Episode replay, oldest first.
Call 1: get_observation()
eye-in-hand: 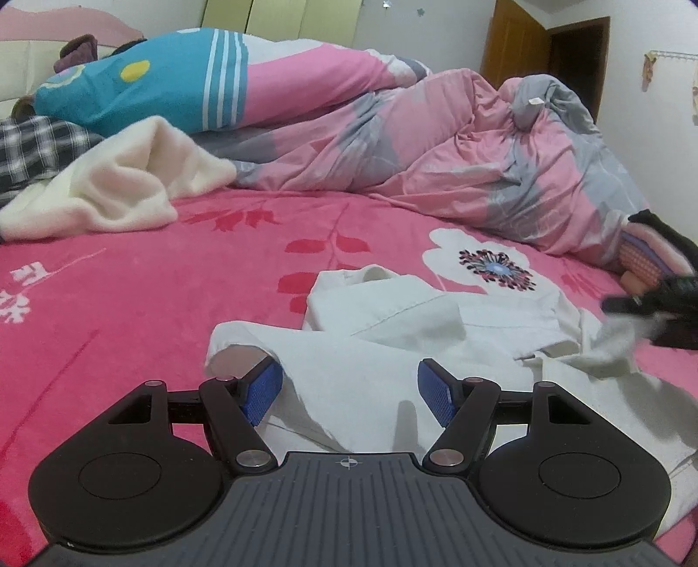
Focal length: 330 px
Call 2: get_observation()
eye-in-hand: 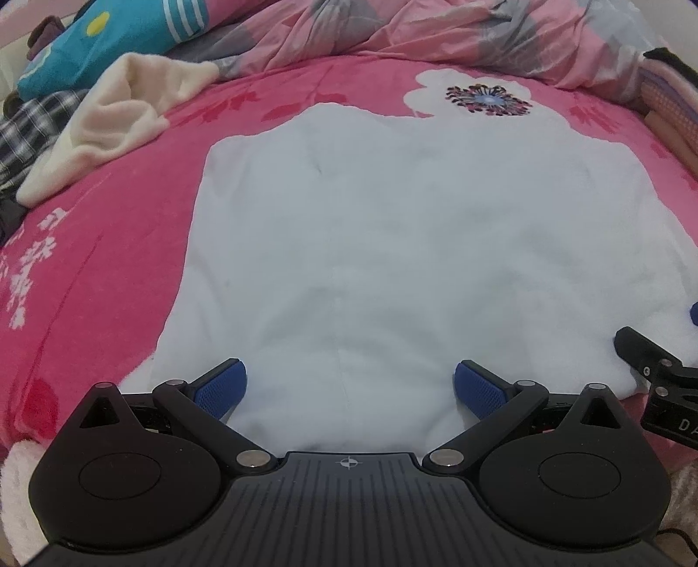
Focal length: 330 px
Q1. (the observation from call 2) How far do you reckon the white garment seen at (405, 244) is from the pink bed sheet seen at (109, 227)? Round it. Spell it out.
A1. twenty-six centimetres

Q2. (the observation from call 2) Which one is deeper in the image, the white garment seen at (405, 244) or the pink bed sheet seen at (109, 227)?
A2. the pink bed sheet

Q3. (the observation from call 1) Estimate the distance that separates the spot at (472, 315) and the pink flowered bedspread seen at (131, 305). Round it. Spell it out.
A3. twenty-eight centimetres

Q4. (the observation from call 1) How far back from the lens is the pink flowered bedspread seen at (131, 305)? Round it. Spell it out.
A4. twenty-one centimetres

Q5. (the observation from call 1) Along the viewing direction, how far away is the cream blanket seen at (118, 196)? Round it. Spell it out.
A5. thirty-one centimetres

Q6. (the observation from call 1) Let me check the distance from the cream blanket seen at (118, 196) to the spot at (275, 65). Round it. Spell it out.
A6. thirty-seven centimetres

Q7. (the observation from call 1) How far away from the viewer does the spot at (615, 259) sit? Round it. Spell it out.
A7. fifty-seven centimetres

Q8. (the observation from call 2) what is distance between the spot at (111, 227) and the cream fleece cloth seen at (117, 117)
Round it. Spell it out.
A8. twenty-two centimetres

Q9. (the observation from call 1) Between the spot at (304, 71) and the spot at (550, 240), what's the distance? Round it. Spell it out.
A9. fifty-eight centimetres

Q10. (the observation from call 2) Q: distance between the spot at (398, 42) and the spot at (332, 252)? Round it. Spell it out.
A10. fifty-one centimetres

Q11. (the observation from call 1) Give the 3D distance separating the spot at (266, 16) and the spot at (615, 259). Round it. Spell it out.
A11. two hundred twenty centimetres

